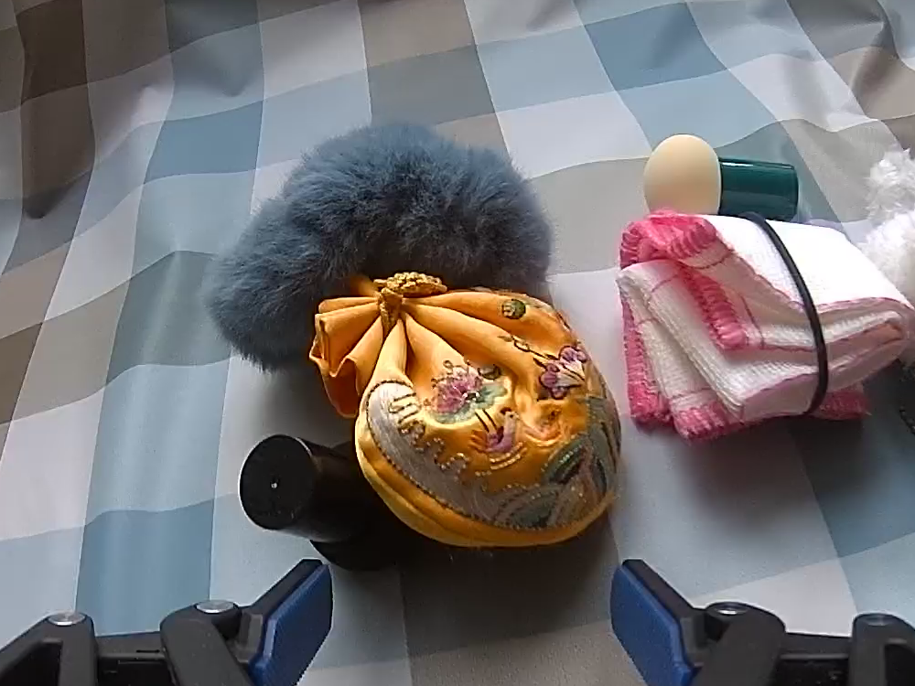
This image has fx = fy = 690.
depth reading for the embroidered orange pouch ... 16cm.
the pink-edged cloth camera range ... 16cm.
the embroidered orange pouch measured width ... 6cm.
